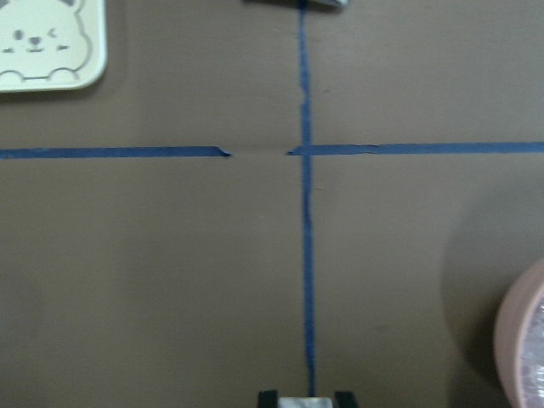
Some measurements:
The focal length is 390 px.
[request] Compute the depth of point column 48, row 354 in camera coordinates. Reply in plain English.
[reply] The camera is separated from point column 48, row 354 by 39 cm.
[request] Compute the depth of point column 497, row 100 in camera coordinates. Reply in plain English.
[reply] The camera is separated from point column 497, row 100 by 38 cm.
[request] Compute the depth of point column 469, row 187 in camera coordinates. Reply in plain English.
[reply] The camera is separated from point column 469, row 187 by 38 cm.
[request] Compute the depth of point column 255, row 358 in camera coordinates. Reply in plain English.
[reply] The camera is separated from point column 255, row 358 by 38 cm.
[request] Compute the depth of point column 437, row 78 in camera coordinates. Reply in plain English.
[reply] The camera is separated from point column 437, row 78 by 38 cm.
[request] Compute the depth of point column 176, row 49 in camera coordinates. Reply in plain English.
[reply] The camera is separated from point column 176, row 49 by 39 cm.
